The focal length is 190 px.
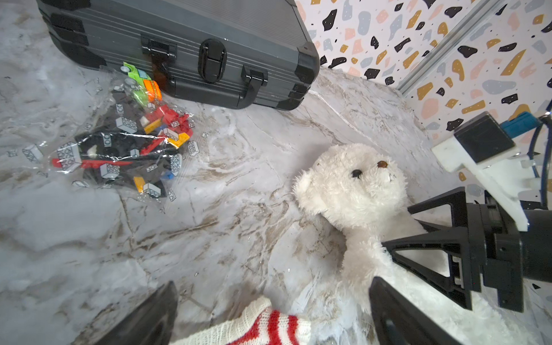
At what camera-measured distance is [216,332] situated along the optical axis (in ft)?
0.539

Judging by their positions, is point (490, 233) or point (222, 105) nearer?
point (490, 233)

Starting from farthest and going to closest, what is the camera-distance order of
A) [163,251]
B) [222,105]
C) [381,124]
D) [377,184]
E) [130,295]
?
[381,124]
[222,105]
[377,184]
[163,251]
[130,295]

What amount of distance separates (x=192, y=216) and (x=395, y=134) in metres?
0.527

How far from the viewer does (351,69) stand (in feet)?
2.053

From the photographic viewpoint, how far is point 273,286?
0.689ft

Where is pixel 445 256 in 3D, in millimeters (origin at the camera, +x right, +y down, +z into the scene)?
(164, 76, 188)

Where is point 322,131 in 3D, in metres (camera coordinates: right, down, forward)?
(0.091, -0.074, 0.391)

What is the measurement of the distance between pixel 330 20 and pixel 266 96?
31.9 cm

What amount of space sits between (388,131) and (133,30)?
1.751 ft

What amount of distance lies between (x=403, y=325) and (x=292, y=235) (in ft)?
0.609

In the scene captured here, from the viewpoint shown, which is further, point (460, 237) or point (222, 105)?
point (222, 105)

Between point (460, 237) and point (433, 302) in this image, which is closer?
point (460, 237)

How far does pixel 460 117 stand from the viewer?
61.4cm

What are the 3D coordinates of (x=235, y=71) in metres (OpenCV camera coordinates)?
(-0.058, -0.132, 0.279)

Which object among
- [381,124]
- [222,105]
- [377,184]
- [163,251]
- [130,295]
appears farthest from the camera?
[381,124]

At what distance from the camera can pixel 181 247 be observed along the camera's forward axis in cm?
19.3

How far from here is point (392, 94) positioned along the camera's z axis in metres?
0.651

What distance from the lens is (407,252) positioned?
208 mm

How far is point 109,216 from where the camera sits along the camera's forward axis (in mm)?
181

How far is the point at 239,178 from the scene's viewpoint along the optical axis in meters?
0.260

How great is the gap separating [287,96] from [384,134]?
29.6 cm

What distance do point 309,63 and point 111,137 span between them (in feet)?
0.879
